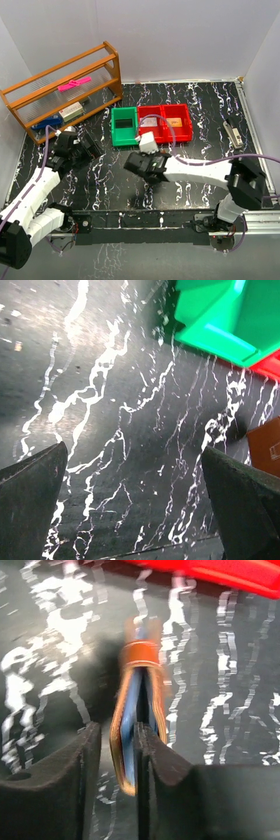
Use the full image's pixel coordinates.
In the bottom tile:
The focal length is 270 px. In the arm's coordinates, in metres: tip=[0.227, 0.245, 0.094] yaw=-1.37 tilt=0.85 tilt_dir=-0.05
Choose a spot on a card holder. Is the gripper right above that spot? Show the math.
Card holder: pixel (141, 665)
Where the gripper would land: (116, 727)
Offset right in the image ~ 0.013 m
Offset up in the image ~ 0.035 m
Image right, in the arm's axes = (cos(yaw), sin(yaw)) = (cos(-1.37), sin(-1.37)) = (0.199, -0.980)
Image up, in the arm's axes = (-sin(yaw), cos(yaw)) = (0.980, 0.199)
Move = offset right * image right + offset up * image up = 0.013 * (0.199, -0.980) + 0.035 * (0.980, 0.199) = (0.037, -0.006) m
New position = tip + move = (0.227, 0.245) + (0.037, -0.006) = (0.264, 0.239) m
Length of the move = sqrt(0.037**2 + (-0.006)**2) = 0.037 m
Lined up (within 0.02 m)? 0.037 >= 0.02, so no
